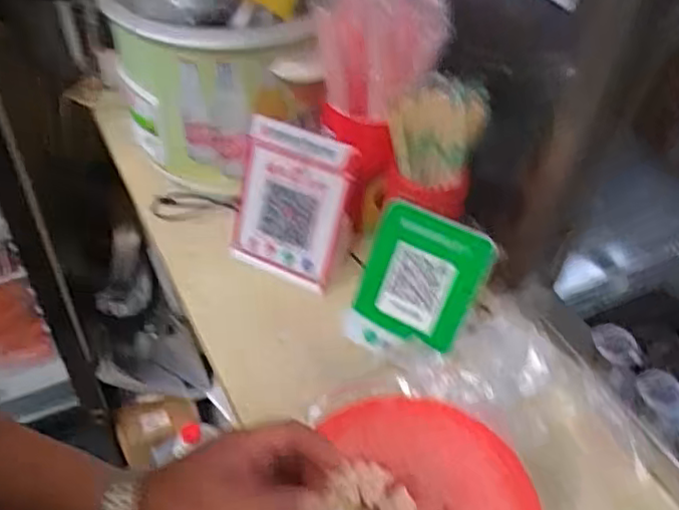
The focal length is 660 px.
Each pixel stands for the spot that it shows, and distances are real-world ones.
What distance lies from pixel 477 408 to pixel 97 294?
96.8cm

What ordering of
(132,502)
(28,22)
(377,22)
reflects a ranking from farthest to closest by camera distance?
(28,22), (377,22), (132,502)

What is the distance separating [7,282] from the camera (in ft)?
3.707

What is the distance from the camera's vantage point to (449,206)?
0.740 metres

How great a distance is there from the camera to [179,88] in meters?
0.777

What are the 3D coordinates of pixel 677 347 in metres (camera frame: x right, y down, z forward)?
(0.510, 0.142, 1.031)

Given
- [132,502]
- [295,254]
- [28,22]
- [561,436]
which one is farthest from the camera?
[28,22]

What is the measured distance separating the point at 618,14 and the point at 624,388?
0.343 meters

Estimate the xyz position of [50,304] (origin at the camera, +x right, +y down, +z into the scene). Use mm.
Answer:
(-536, 92, 1194)

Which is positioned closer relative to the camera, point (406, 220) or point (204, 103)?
point (406, 220)

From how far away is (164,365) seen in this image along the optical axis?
145.5 cm

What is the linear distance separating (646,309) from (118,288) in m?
0.985

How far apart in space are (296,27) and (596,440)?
0.480 metres

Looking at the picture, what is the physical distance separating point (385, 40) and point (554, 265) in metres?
0.307

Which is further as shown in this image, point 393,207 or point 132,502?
point 393,207

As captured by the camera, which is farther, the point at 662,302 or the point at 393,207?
the point at 662,302

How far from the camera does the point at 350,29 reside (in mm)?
673

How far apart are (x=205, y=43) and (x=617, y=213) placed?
1481mm

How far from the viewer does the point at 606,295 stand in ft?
3.496

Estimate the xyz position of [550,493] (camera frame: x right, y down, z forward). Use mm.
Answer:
(187, 213, 593)

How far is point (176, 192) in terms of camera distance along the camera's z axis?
856mm

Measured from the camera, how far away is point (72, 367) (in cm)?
131.7

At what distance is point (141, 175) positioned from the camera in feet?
2.875
